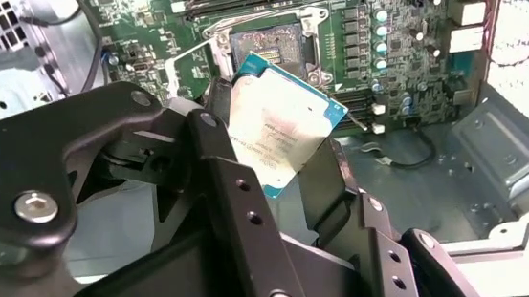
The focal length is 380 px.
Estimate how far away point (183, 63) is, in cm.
33.1
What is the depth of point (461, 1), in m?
0.274
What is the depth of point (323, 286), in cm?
8.3
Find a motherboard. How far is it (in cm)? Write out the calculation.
Position in the image: (362, 11)
Edges: (102, 29), (481, 29)
Size in pixels = 481 - 102 = 379 px
Real size ≈ 29.6 cm
Depth = focal length × real size / size in pixels = 380 × 29.6 / 379 = 29.7 cm
